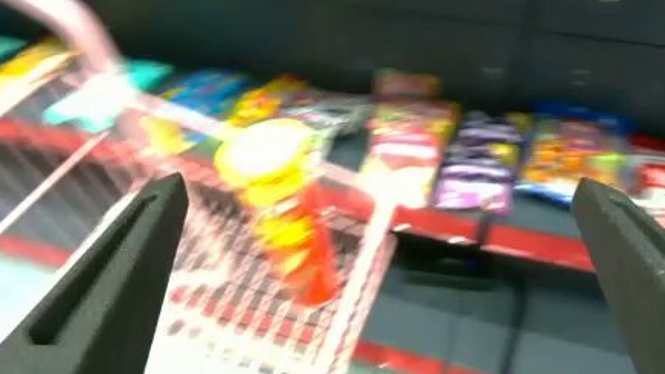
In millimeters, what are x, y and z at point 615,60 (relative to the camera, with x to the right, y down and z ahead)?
(480, -213, 828)

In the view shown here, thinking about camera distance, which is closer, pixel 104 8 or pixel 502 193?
pixel 502 193

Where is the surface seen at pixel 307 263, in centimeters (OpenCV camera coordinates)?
(-2.3, 7.9, 50.4)

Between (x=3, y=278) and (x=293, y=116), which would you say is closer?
(x=293, y=116)

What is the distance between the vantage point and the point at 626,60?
0.82m

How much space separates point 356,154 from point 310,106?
0.516ft

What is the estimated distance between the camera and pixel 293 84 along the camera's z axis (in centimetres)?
102.3

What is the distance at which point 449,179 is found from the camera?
0.80 metres

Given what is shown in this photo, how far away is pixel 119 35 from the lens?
43.37 inches

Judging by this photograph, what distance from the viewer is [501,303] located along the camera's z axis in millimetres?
1098

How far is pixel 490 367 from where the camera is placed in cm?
100.3

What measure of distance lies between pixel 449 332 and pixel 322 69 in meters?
0.62

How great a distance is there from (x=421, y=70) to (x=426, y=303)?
51.1 cm

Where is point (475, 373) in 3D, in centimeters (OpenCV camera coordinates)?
(30.2, 39.1, 100.0)

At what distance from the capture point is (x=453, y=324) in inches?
42.10

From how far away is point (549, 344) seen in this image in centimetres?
103.0

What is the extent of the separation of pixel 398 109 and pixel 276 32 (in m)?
0.28

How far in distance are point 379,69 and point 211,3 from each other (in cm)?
34.9

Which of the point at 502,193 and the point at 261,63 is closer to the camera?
the point at 502,193

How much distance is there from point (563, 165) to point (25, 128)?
96.3 centimetres

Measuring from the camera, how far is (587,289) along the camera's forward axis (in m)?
1.11
